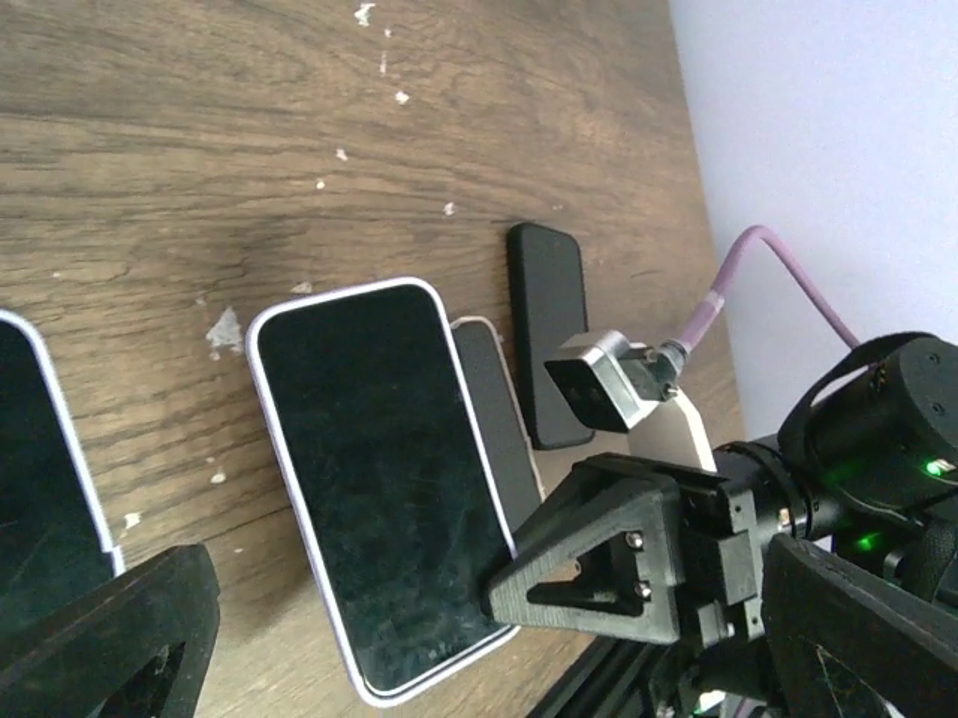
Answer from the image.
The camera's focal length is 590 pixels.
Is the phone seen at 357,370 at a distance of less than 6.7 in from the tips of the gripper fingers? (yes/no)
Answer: yes
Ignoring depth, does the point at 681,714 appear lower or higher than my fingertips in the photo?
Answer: lower
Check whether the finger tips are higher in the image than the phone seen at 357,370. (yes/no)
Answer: no
